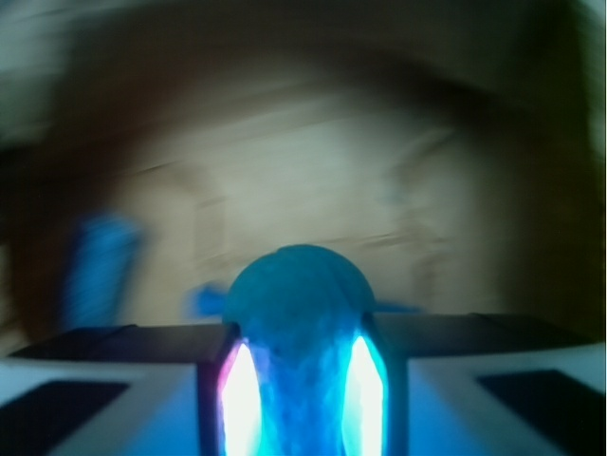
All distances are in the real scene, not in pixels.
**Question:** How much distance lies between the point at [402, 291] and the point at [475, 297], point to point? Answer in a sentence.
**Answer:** It comes to 4.0 centimeters.

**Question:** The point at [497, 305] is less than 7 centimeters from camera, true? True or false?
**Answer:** false

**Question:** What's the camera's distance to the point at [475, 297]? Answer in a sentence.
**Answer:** I'd say 16.4 centimeters.

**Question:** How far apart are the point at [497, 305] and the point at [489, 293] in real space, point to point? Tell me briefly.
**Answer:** About 0.8 centimeters.

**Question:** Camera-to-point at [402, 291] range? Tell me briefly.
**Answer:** Somewhere near 16.6 centimeters.

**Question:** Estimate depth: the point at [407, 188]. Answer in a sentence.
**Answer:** It's about 16.6 centimeters away.

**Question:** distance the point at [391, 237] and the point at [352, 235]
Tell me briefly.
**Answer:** Roughly 2.1 centimeters.

